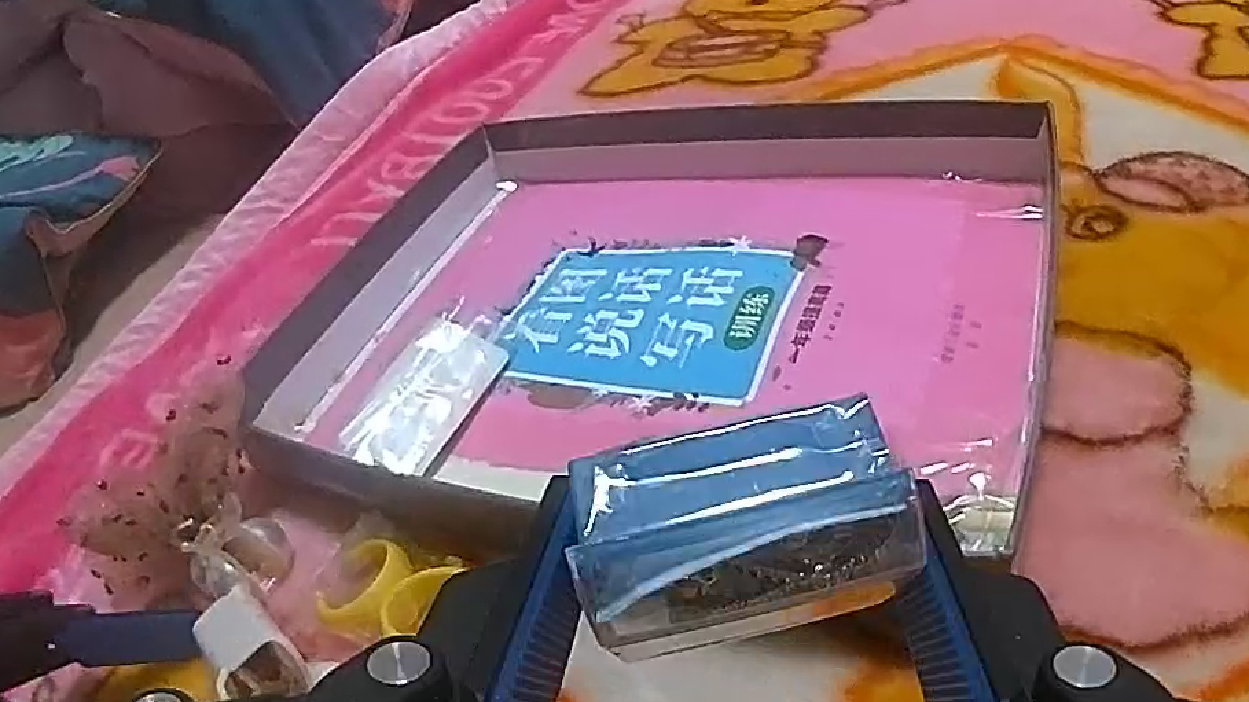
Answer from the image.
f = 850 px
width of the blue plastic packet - 27 millimeters
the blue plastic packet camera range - 96 millimeters
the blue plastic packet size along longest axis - 43 millimeters
